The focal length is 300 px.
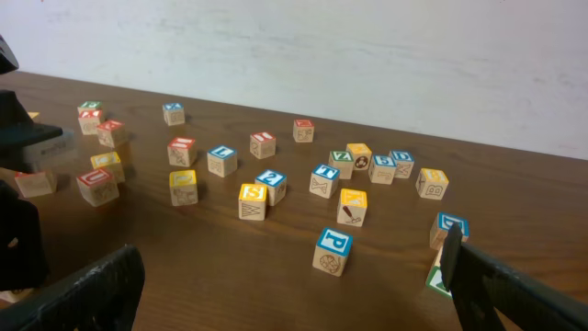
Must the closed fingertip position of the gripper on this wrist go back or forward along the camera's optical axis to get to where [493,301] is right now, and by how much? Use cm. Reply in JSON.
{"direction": "back", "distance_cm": 2.0}

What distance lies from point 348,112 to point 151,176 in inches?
15.17

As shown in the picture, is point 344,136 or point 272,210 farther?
point 344,136

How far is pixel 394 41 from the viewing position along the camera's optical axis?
1.713 feet

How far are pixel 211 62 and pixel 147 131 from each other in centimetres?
20.0

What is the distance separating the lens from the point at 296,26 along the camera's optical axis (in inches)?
21.39

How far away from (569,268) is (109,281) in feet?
1.471

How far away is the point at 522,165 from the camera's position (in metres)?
0.520

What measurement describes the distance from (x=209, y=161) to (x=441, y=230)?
0.991ft

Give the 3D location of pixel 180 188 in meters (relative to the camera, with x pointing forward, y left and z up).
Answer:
(0.347, 0.129, -0.029)

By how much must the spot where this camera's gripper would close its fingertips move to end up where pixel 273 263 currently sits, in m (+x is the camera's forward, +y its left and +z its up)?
(0.206, 0.018, -0.065)

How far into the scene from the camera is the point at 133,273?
3.46 inches

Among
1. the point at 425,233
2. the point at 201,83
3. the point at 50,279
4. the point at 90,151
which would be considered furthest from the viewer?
the point at 201,83

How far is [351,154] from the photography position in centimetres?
43.7

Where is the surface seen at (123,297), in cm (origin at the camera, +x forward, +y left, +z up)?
(8.2, 4.7, -3.7)

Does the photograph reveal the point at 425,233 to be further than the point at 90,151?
No

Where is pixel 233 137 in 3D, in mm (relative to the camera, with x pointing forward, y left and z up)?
(519, 100, 47)

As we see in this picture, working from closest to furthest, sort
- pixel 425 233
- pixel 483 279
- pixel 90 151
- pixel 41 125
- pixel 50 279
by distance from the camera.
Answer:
pixel 483 279 → pixel 41 125 → pixel 50 279 → pixel 425 233 → pixel 90 151

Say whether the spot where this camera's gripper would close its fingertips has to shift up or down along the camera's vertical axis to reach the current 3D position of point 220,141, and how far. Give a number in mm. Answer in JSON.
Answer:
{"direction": "up", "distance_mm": 74}

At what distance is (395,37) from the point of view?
519 mm

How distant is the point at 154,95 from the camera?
25.82 inches

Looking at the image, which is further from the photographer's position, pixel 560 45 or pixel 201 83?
pixel 201 83

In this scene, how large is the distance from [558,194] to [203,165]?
54.1 centimetres

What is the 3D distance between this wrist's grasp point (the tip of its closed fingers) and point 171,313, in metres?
0.204

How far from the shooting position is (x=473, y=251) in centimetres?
8.3

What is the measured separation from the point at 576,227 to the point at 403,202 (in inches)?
8.98

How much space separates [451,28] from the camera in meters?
0.496
